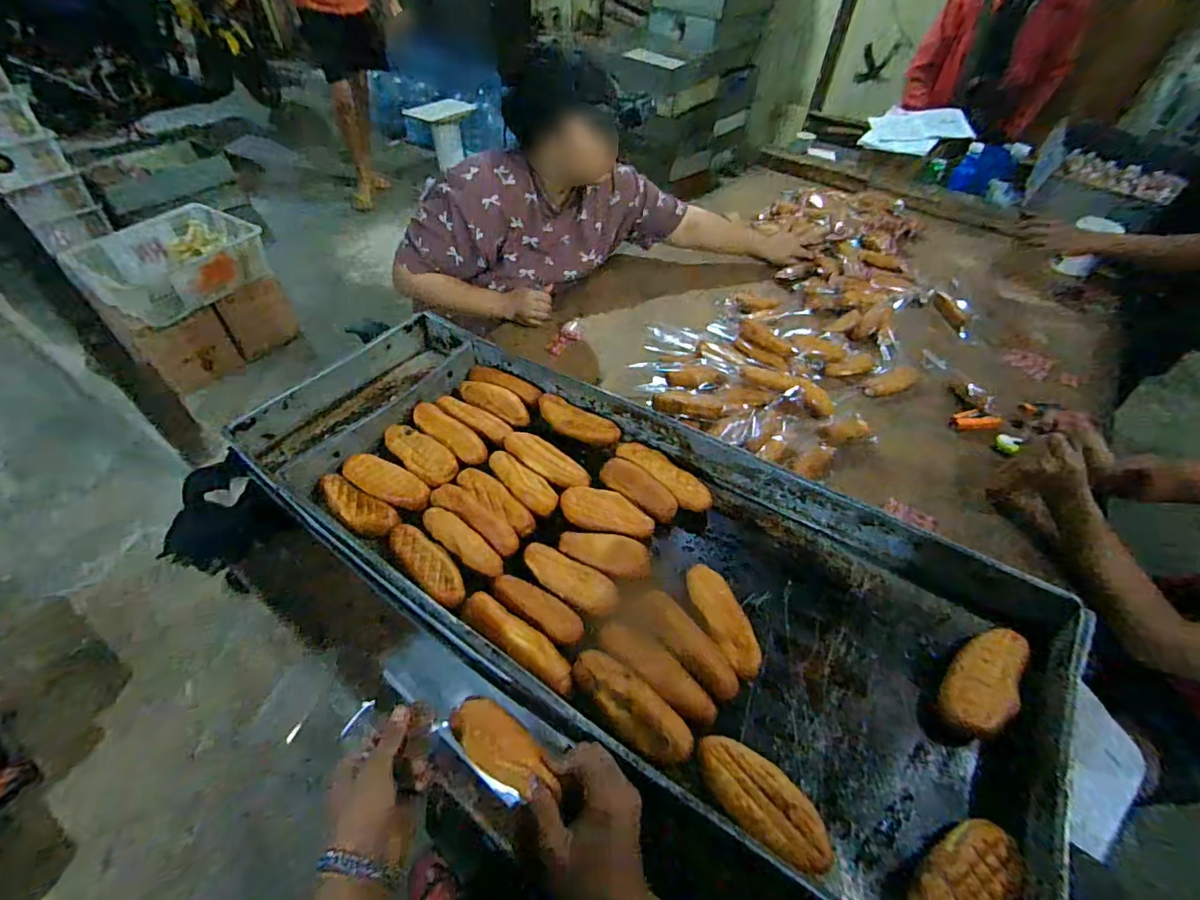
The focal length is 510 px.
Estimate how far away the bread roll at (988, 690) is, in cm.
49.8
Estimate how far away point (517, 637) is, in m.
0.504
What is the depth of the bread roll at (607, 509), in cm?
64.5
